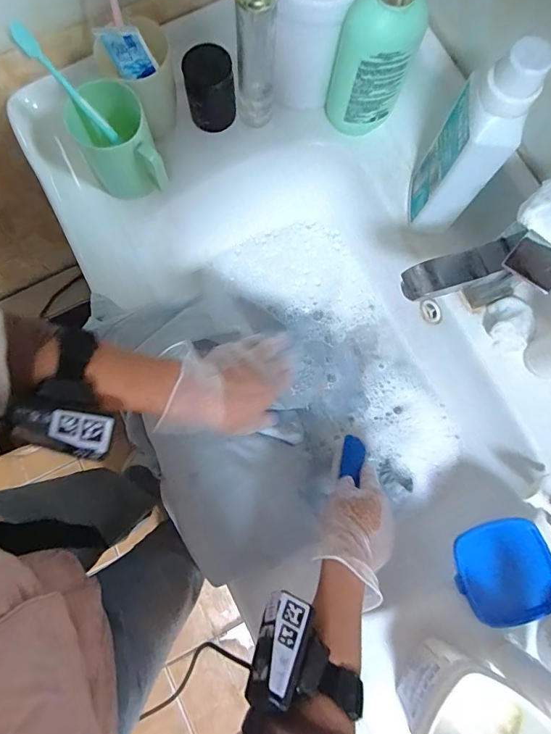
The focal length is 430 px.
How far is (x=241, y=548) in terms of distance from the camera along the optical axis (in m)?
0.42

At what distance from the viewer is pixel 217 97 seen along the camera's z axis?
1.606 ft

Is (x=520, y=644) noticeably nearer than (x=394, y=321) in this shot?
Yes

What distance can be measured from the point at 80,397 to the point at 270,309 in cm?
33.9

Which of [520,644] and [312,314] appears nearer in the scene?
[520,644]

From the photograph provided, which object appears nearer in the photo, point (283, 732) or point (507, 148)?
point (283, 732)

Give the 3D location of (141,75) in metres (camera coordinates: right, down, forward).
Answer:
(-0.135, -0.292, 0.424)

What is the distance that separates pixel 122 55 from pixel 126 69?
0.02 metres

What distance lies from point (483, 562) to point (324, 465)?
194mm

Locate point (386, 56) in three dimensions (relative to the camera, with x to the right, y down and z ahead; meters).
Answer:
(0.107, -0.302, 0.425)

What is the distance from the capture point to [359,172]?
58.1cm

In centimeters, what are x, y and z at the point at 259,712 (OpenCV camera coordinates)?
(-1.1, 22.8, 28.7)

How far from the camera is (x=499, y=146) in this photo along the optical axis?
0.37 meters

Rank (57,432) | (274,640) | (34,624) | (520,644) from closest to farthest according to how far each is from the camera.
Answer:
(34,624)
(57,432)
(274,640)
(520,644)

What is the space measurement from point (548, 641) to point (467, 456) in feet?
0.65

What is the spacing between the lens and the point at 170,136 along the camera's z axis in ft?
1.72

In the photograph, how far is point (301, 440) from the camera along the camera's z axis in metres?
0.54

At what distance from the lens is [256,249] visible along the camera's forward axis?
0.61 metres

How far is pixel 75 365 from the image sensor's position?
30.5cm

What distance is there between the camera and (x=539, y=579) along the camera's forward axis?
0.45 metres

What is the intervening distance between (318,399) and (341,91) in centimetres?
36.0

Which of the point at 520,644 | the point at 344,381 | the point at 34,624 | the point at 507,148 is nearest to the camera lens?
the point at 34,624

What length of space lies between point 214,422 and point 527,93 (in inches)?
14.01
